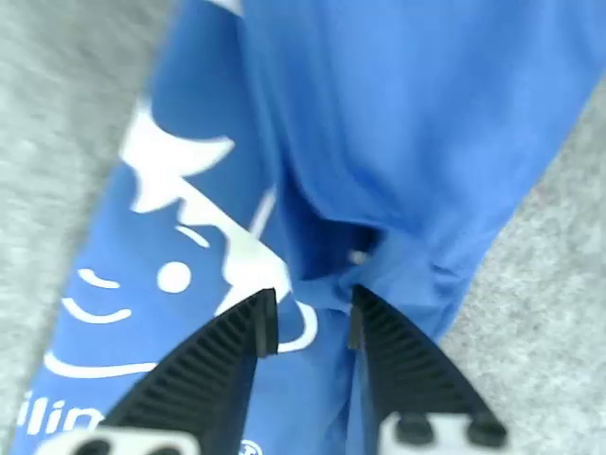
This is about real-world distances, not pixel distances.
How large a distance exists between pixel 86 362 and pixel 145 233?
0.059 m

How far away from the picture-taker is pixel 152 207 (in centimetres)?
13.5

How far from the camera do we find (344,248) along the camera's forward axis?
133 millimetres

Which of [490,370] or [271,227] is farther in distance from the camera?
[490,370]

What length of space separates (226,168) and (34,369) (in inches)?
4.88

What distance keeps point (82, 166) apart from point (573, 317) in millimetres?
185

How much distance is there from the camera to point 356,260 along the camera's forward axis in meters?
0.134

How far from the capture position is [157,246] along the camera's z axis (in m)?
0.141

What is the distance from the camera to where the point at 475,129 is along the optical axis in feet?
0.392

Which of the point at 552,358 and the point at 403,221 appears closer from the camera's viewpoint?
the point at 403,221

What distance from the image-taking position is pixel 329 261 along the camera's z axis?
133 mm

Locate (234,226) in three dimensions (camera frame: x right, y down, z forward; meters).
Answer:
(-0.022, -0.001, 0.139)

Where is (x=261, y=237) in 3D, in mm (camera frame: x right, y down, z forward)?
(-13, 3, 140)

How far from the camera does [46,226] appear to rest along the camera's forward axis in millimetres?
152

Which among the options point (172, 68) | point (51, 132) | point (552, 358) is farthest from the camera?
point (552, 358)

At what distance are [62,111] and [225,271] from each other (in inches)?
2.86

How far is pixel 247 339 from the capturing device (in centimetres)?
10.8
